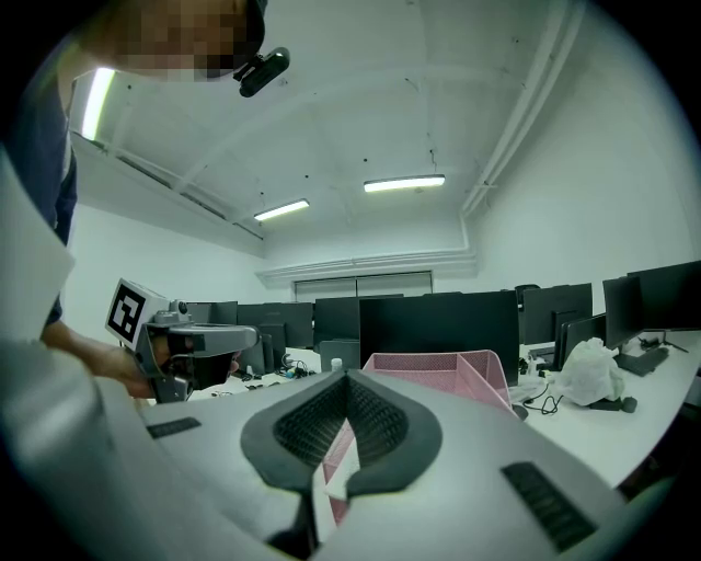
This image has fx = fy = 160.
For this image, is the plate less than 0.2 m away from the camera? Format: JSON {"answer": null}
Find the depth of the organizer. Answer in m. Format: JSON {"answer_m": 0.36}
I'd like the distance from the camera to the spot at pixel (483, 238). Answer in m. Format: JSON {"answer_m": 2.79}
